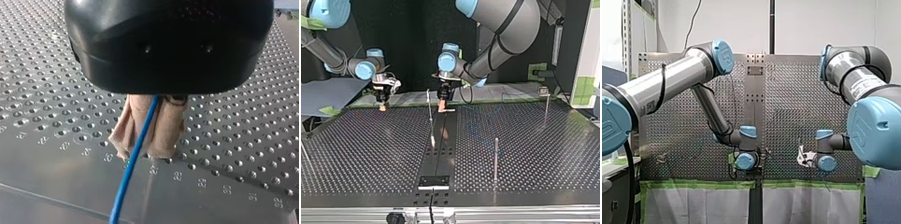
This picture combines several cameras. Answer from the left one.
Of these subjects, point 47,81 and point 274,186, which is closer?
point 274,186

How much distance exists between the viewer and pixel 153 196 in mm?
214

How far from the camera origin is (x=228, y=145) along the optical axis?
0.913 ft

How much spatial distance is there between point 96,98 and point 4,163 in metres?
0.126

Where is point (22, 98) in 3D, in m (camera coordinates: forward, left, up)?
(0.293, 0.132, 0.014)

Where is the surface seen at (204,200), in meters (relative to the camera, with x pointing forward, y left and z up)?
(0.219, -0.042, -0.068)

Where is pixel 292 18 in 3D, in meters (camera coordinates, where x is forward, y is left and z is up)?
(0.720, -0.350, 0.229)

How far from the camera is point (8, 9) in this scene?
1.651 feet

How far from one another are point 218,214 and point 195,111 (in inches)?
5.19

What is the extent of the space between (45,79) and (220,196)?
0.233 m

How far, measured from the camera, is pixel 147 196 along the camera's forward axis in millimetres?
213

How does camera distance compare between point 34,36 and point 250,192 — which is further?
point 34,36

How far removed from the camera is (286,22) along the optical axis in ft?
2.214

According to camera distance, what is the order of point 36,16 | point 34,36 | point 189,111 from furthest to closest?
point 36,16
point 34,36
point 189,111

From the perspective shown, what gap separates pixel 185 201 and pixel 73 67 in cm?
23.1

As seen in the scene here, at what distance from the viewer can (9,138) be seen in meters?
0.241

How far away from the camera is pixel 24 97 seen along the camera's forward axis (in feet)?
0.978

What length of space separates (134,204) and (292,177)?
0.480 ft

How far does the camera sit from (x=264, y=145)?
0.941 ft

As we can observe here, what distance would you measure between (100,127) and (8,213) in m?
0.112

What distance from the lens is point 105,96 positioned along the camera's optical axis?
1.040 feet

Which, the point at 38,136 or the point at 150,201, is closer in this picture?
the point at 150,201

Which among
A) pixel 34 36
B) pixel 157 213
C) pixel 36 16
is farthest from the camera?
pixel 36 16
